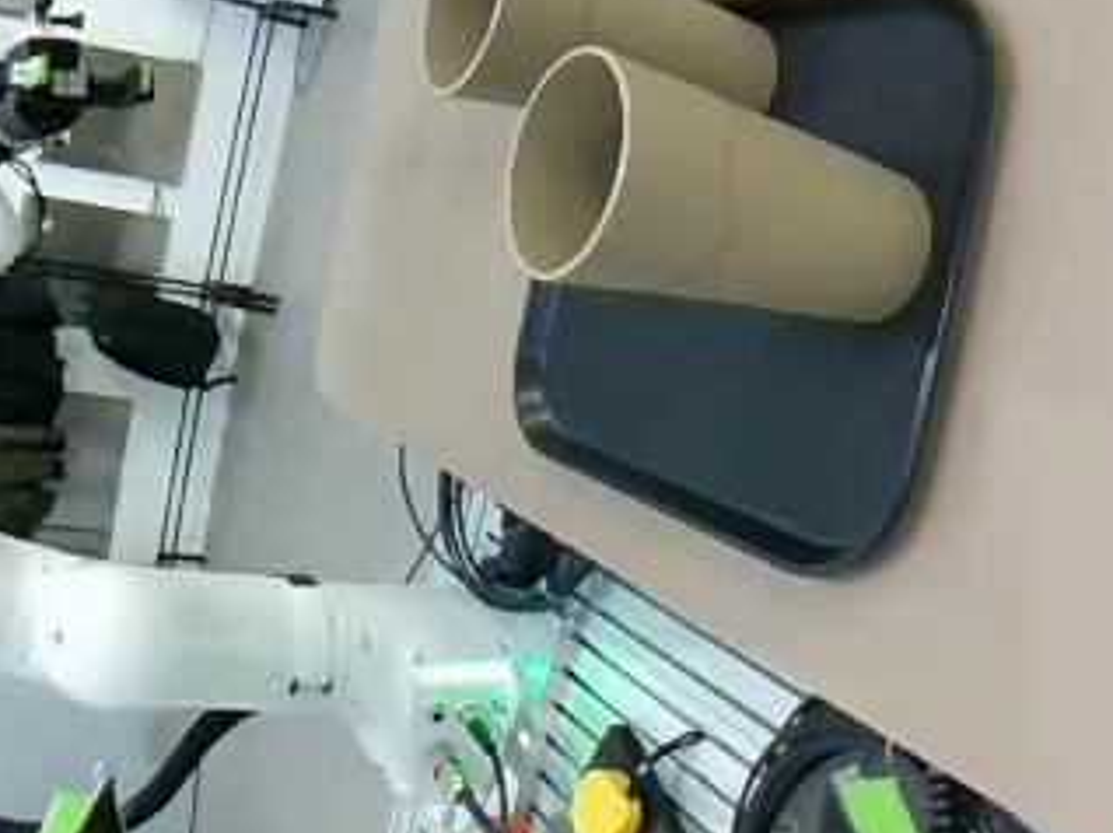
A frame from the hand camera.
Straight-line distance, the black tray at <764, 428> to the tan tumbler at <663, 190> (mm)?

About 191 millimeters.

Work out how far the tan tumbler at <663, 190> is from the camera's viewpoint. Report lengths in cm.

About 42 centimeters.

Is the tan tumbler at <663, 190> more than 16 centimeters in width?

No.

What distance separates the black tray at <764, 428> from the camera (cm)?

About 57 centimeters.

